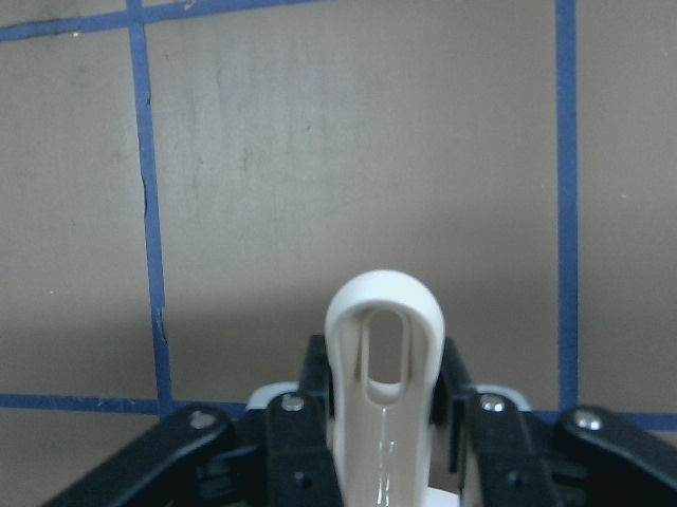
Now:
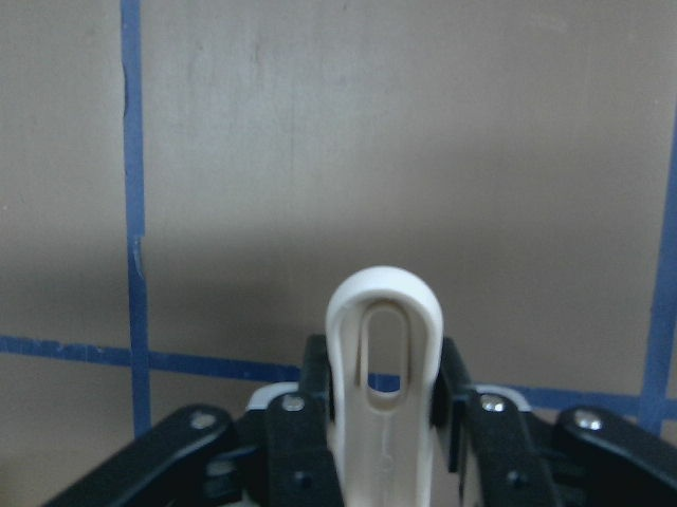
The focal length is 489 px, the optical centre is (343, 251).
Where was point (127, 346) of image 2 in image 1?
[155, 398]
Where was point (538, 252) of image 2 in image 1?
[468, 303]
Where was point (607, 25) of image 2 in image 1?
[501, 133]
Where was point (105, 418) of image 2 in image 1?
hidden
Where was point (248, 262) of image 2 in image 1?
[247, 324]
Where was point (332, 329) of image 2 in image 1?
moved
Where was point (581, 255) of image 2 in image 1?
[500, 303]
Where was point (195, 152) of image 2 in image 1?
[201, 241]
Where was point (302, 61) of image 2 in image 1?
[279, 169]
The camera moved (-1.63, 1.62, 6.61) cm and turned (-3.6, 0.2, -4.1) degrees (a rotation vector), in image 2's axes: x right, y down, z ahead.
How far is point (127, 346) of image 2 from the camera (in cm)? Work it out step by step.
Same point in image 1: (155, 398)
Lens distortion: small
With the camera's turn undone = (155, 398) rotated by (3.6, -0.2, 4.1) degrees = (147, 352)
Parallax in x = 147 - 127 = 20 px
Pixels from centre = 147 - 343 = -196 px
Depth = (focal length · move right - pixels from centre · move ahead) / parallax = (489 · (-1.63) - (-196) · 6.61) / 20 = (-797.07 - (-1295.56)) / 20 = 498.49 / 20 = 24.9 cm
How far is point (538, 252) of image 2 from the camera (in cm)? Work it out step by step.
Same point in image 1: (468, 303)
Lens distortion: small
With the camera's turn undone = (468, 303) rotated by (3.6, -0.2, 4.1) degrees = (463, 281)
Parallax in x = 463 - 538 = -75 px
Pixels from centre = 463 - 343 = 120 px
Depth = (focal length · move right - pixels from centre · move ahead) / parallax = (489 · (-1.63) - 120 · 6.61) / (-75) = (-797.07 - 793.2) / (-75) = -1590.27 / (-75) = 21.2 cm
